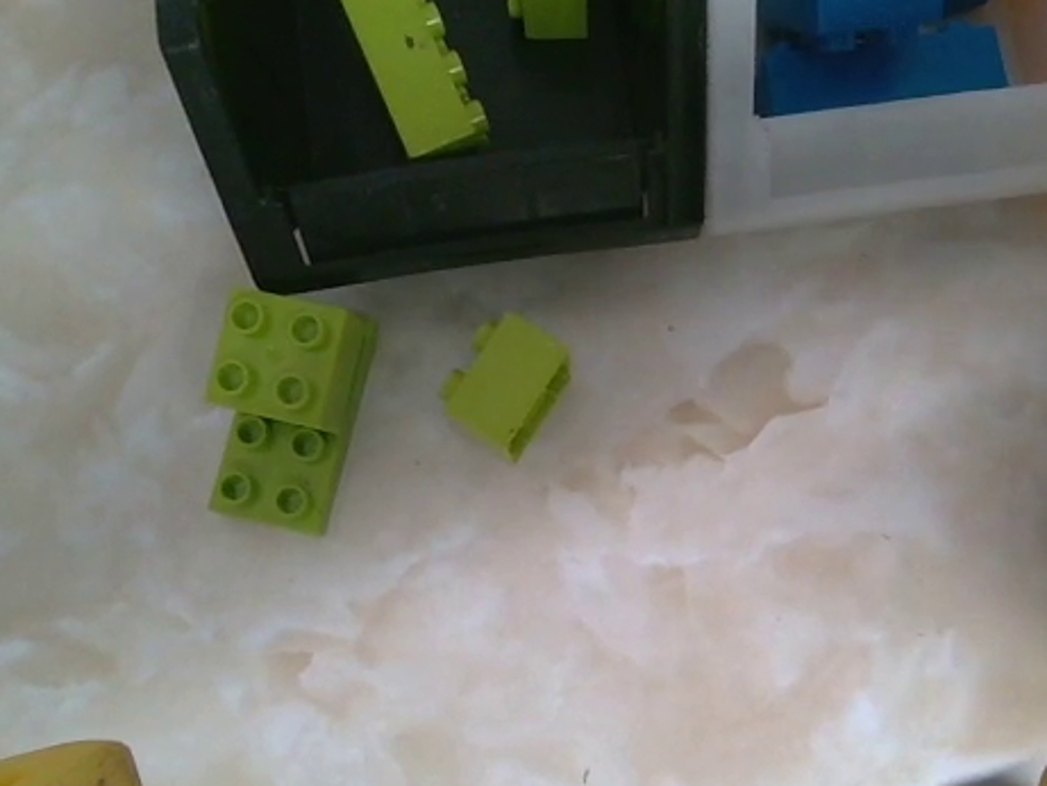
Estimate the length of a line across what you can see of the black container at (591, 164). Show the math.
Actual size ≈ 12.1 cm
Edge pixels: (185, 104), (705, 104)
Apparent size = 705 − 185 = 520 px
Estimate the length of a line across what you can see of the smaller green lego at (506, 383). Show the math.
Actual size ≈ 3.2 cm
Edge pixels: (473, 433), (541, 331)
Apparent size = √((541 − 473)² + (433 − 331)²) = 123 px
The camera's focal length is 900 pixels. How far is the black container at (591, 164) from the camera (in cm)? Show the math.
Distance = focal length × actual size / apparent size = 900 × 12.1 / 520 = 20.9 cm
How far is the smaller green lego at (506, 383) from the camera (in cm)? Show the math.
Distance = focal length × actual size / apparent size = 900 × 3.2 / 123 = 23.4 cm
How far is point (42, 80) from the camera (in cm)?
27.6
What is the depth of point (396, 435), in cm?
26.0
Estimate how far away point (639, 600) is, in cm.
25.3
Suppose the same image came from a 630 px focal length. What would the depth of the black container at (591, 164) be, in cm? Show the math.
Distance = focal length × actual size / apparent size = 630 × 12.1 / 520 = 14.7 cm
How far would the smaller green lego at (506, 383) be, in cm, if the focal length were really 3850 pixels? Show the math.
Distance = focal length × actual size / apparent size = 3850 × 3.2 / 123 = 100.2 cm
